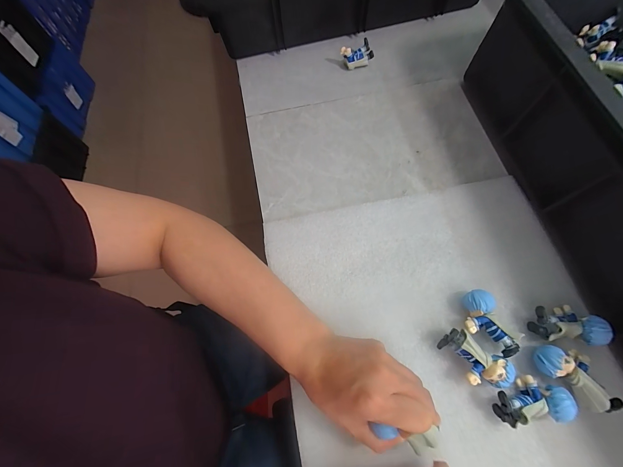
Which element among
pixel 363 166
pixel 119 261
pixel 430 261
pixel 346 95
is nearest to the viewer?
pixel 119 261

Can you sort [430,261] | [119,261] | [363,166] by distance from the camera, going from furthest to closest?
1. [363,166]
2. [430,261]
3. [119,261]

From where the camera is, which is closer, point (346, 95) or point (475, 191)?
point (475, 191)

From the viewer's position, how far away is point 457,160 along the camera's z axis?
0.359m

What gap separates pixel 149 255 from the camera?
0.260m

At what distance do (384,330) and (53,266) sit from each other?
27.7 cm

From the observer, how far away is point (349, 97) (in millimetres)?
404

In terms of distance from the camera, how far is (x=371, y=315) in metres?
0.288

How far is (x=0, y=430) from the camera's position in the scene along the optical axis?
0.131m

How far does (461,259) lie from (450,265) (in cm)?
1.5

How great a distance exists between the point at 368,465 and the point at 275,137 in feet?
1.235

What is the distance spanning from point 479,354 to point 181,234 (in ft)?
0.986

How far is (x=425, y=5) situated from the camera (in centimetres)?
43.5

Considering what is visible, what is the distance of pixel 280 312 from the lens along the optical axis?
0.254 m

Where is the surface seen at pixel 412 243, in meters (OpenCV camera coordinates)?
(0.116, 0.011, 0.317)

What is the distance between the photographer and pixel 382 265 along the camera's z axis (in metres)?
0.309

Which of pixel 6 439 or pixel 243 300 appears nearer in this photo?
pixel 6 439

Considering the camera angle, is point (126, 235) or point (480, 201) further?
point (480, 201)

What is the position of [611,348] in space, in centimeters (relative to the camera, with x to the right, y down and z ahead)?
(29.7, 11.4, 27.5)

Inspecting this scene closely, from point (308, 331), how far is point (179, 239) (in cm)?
15.0

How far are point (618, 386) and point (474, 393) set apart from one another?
0.134 m

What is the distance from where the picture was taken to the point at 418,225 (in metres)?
0.324

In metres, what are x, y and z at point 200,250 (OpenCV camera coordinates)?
(-0.107, 0.017, 0.268)
